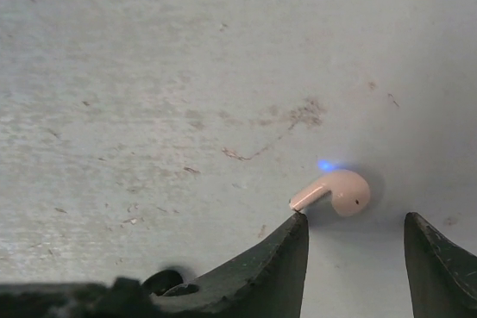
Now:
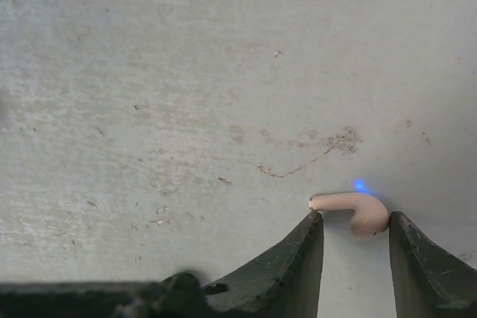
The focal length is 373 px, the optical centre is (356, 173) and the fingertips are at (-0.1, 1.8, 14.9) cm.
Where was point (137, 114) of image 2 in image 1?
[88, 110]
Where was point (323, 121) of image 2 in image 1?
[282, 94]
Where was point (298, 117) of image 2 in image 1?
[255, 94]
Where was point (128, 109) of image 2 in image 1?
[77, 107]
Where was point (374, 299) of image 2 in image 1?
[367, 275]
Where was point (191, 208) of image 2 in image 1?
[162, 202]
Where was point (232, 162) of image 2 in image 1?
[195, 150]
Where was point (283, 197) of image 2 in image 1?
[254, 181]
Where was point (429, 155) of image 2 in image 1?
[399, 117]
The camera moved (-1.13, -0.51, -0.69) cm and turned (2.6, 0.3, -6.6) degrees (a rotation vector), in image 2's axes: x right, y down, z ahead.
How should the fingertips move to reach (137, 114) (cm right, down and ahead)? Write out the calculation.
In image 1: (88, 110)
Lens distortion: small
Corrected for the turn = (88, 110) rotated by (-2.6, -0.3, 6.6) degrees = (95, 97)
Disparity in x = 95 − 137 = -42 px
Pixels from centre = 95 − 356 = -261 px
Depth = (focal length × move right − pixels from centre × move ahead) ÷ disparity = (373 × (-1.13) − (-261) × (-0.69)) ÷ (-42) = (-421.49 − 180.09) ÷ (-42) = -601.58 ÷ (-42) = 14.3 cm
Right of the camera = (x − centre x) × depth ÷ focal length = (137 − 356) × 14.3 ÷ 373 = -8.4 cm
Down from the camera = (y − centre y) × depth ÷ focal length = (114 − 173) × 14.3 ÷ 373 = -2.3 cm
Offset = (right, down, depth) − fingertips = (-8.4, -2.3, 14.3) − (-0.1, 1.8, 14.9) = (-8.3, -4.1, -0.6) cm
Would the fingertips close on that exact spot? no
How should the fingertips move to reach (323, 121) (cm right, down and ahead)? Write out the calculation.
In image 1: (282, 94)
Lens distortion: small
Corrected for the turn = (282, 94) rotated by (-2.6, -0.3, 6.6) degrees = (289, 103)
Disparity in x = 289 − 323 = -34 px
Pixels from centre = 289 − 356 = -67 px
Depth = (focal length × move right − pixels from centre × move ahead) ÷ disparity = (373 × (-1.13) − (-67) × (-0.69)) ÷ (-34) = (-421.49 − 46.23) ÷ (-34) = -467.72 ÷ (-34) = 13.8 cm
Right of the camera = (x − centre x) × depth ÷ focal length = (323 − 356) × 13.8 ÷ 373 = -1.2 cm
Down from the camera = (y − centre y) × depth ÷ focal length = (121 − 173) × 13.8 ÷ 373 = -1.9 cm
Offset = (right, down, depth) − fingertips = (-1.2, -1.9, 13.8) − (-0.1, 1.8, 14.9) = (-1.1, -3.7, -1.1) cm
Would the fingertips close on that exact spot? no
